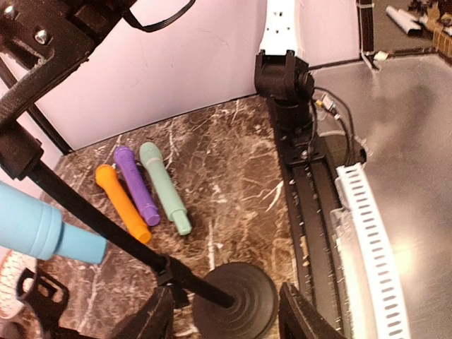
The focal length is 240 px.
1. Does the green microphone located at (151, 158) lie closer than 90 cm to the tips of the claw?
Yes
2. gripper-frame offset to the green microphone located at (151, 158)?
13.7 cm left, then 7.7 cm down, then 36.3 cm forward
